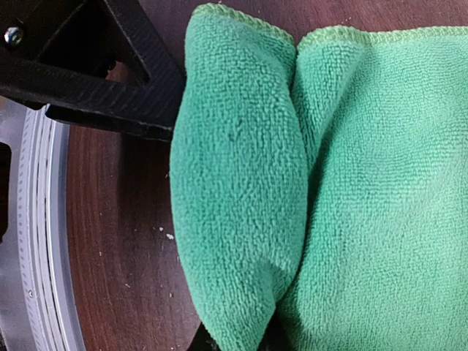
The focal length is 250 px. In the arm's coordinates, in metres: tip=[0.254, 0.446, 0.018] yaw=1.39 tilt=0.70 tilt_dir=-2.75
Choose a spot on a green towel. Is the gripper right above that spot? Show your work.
Green towel: pixel (319, 156)
Where the gripper would land: (250, 299)
Gap right in the image ≈ 0.033 m
Gap up in the image ≈ 0.057 m
Image right, in the arm's axes = (cos(yaw), sin(yaw)) = (cos(1.39), sin(1.39)) = (0.180, 0.984)
Image up, in the arm's axes = (-sin(yaw), cos(yaw)) = (-0.984, 0.180)
Move = gap right × image right + gap up × image up = 0.033 × (0.180, 0.984) + 0.057 × (-0.984, 0.180) = (-0.050, 0.043) m
Goal = tip + move = (0.254, 0.446) + (-0.050, 0.043) = (0.204, 0.489) m
Distance to move = √((-0.050)² + 0.043²) = 0.066 m
Lined up (within 0.02 m)? 0.066 ≥ 0.02, so no
